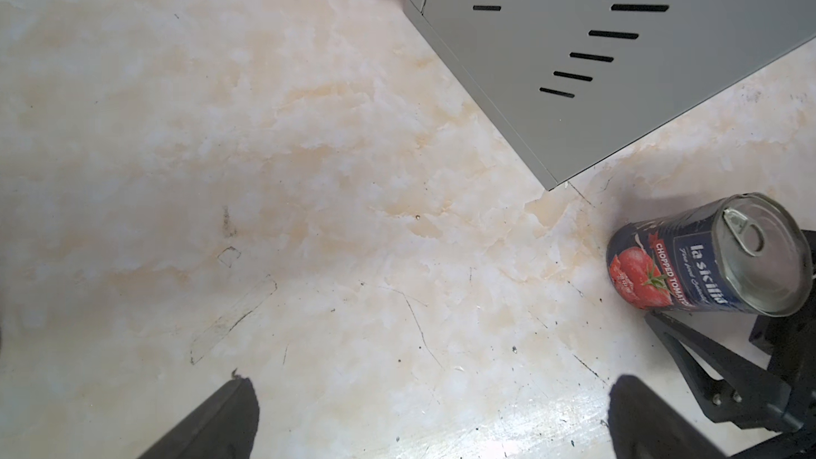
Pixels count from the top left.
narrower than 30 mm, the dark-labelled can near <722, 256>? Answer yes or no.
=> No
